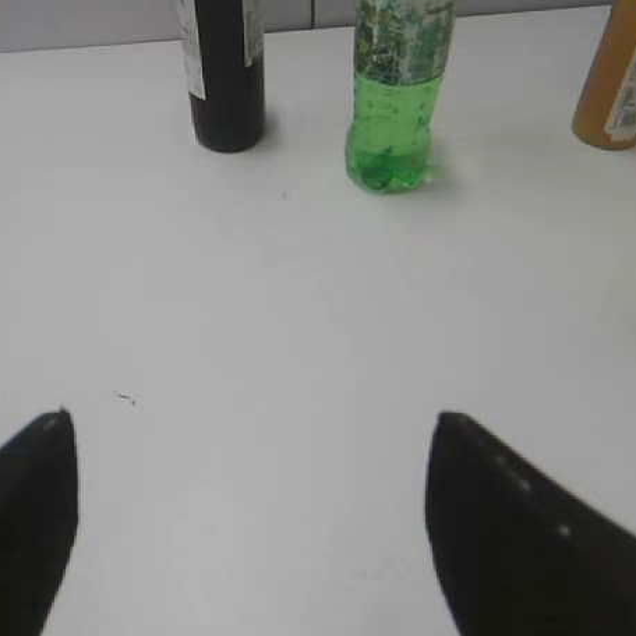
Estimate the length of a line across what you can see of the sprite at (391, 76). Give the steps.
Actual size ≈ 5.3 cm
Opposite edges: (354, 74), (441, 81)
Size in pixels = √((441 - 354)² + (81 - 74)²) = 87 px
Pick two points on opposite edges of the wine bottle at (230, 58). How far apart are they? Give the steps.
Actual size ≈ 5.6 cm
Opposite edges: (183, 60), (264, 58)
Size in pixels = √((264 - 183)² + (60 - 58)²) = 81 px
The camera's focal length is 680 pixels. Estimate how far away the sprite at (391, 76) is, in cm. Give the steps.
Depth = focal length × actual size / size in pixels = 680 × 5.3 / 87 = 41.4 cm
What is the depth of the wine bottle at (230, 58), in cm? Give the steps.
Depth = focal length × actual size / size in pixels = 680 × 5.6 / 81 = 47.0 cm
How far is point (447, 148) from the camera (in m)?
0.513
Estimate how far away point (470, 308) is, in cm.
41.0
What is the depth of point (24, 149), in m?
0.521
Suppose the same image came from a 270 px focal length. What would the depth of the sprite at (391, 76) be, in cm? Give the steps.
Depth = focal length × actual size / size in pixels = 270 × 5.3 / 87 = 16.4 cm
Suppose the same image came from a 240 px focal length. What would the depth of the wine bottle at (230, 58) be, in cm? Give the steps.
Depth = focal length × actual size / size in pixels = 240 × 5.6 / 81 = 16.6 cm
